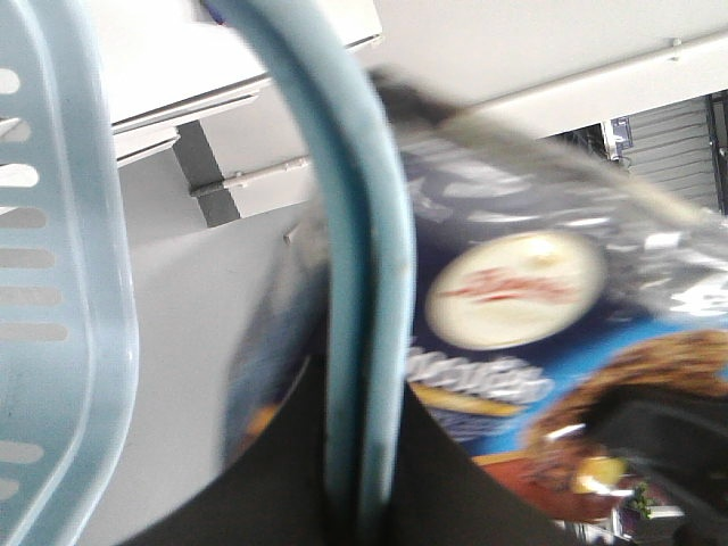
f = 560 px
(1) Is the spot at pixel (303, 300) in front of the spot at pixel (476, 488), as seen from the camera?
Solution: Nope
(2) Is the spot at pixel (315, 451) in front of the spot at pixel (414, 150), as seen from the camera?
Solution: Yep
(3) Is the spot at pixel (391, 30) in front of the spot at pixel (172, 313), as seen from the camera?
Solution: Yep
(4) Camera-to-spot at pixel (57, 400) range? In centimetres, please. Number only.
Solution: 24.4
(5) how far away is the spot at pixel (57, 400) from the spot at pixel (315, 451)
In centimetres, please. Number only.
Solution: 20.7
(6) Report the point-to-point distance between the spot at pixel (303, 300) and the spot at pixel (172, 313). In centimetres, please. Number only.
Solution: 140.8
